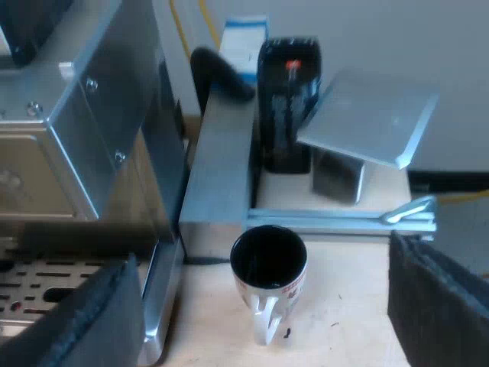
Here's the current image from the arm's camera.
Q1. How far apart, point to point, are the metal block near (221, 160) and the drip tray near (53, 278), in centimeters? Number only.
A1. 25.2

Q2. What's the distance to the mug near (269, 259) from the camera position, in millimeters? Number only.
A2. 542

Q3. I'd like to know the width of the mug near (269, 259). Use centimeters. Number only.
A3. 7.4

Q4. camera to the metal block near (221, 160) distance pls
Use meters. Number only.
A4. 0.631

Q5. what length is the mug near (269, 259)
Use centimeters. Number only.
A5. 11.1

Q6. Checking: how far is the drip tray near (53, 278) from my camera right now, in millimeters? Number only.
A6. 550

